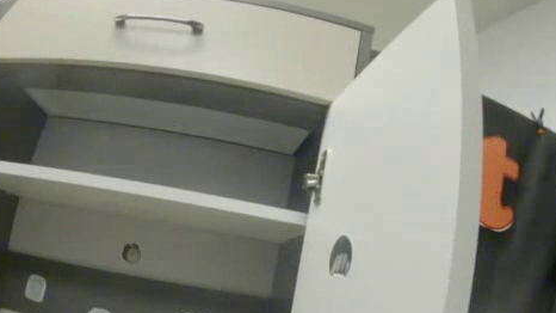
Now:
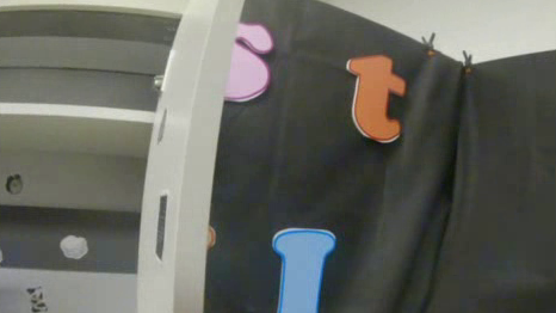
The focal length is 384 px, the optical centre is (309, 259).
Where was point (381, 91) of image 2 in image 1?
[496, 176]
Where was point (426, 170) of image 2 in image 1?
[535, 258]
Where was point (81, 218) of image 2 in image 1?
[200, 296]
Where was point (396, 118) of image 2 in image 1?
[510, 205]
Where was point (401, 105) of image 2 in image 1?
[514, 191]
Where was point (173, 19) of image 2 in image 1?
[320, 105]
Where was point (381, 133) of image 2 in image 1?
[495, 221]
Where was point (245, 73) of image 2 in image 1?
hidden
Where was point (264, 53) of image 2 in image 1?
hidden
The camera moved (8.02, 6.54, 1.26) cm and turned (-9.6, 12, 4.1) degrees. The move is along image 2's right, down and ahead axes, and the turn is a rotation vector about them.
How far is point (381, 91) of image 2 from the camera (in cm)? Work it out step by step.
Match in image 1: (496, 176)
Lens distortion: too large to triangulate
Estimated depth: about 87.9 cm
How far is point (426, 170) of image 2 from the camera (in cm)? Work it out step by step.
Match in image 1: (535, 258)
Lens distortion: too large to triangulate
Estimated depth: about 93.2 cm
